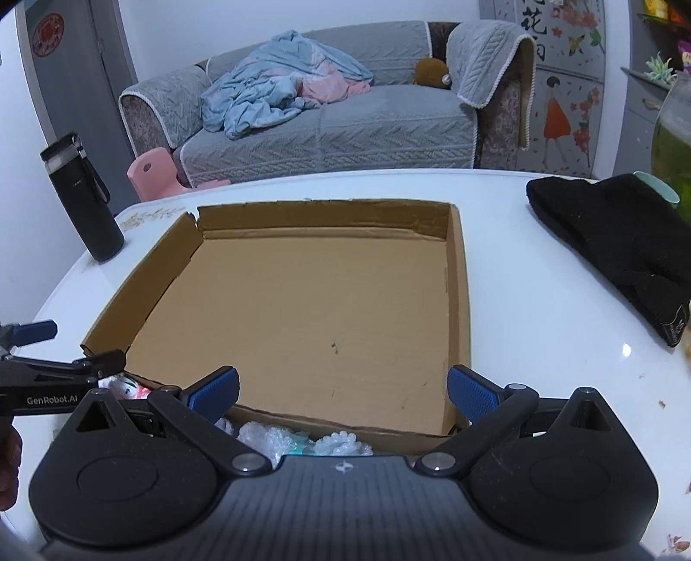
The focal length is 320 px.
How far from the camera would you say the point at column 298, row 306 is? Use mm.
279 mm, roughly.
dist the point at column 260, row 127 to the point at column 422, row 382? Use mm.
1122 mm
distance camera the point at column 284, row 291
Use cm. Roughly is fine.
I'd say 30 cm.
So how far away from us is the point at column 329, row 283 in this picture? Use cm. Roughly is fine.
I'd say 29 cm.
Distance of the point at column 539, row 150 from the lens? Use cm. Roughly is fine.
Maybe 107 cm.
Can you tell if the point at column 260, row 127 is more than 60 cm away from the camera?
Yes.
